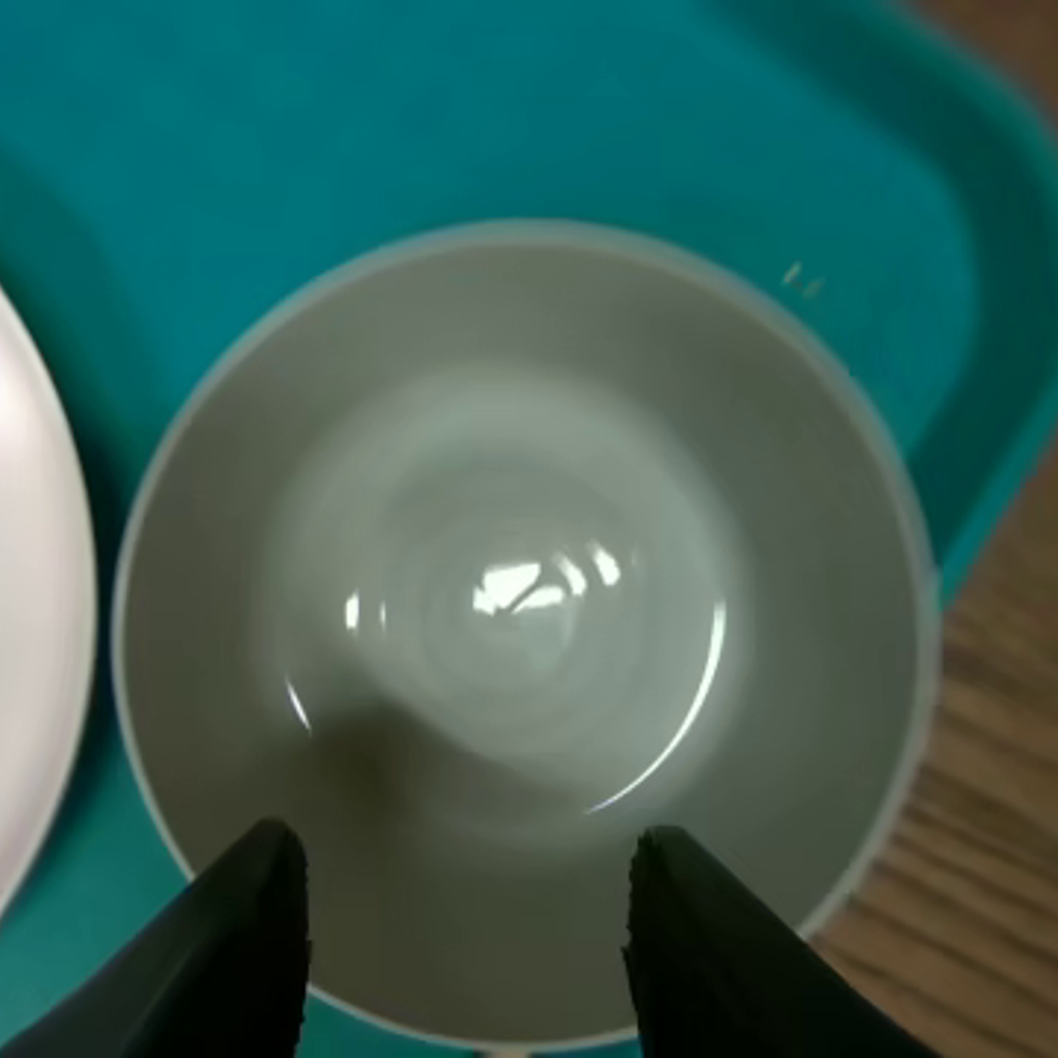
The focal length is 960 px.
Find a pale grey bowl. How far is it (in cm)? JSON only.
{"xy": [527, 545], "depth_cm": 18.4}
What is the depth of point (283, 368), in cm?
15.2
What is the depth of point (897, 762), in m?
0.146
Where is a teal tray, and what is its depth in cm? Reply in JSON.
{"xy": [168, 151], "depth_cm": 18.7}
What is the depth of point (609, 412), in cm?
18.0
